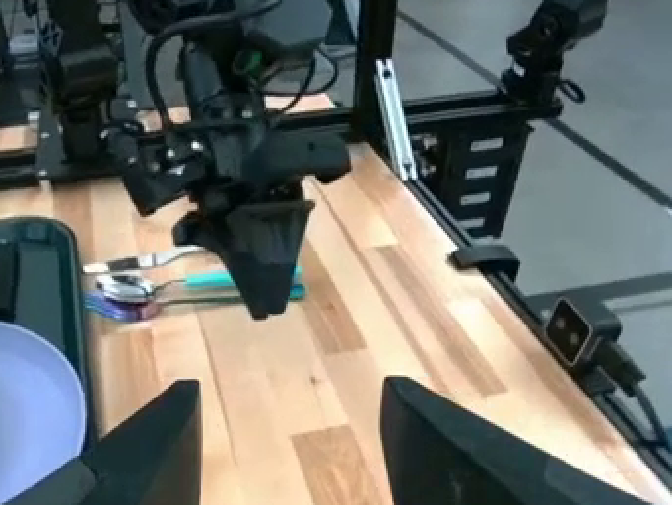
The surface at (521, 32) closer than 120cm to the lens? Yes.
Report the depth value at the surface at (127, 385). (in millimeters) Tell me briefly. The surface at (127, 385) sits 492mm from the camera.
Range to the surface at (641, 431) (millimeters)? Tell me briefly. In camera coordinates, the surface at (641, 431) has a depth of 489mm.
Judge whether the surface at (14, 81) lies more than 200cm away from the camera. Yes.
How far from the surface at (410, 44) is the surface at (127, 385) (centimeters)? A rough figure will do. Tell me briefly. The surface at (127, 385) and the surface at (410, 44) are 349cm apart.
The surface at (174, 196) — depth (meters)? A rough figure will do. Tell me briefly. The camera is separated from the surface at (174, 196) by 0.43m.
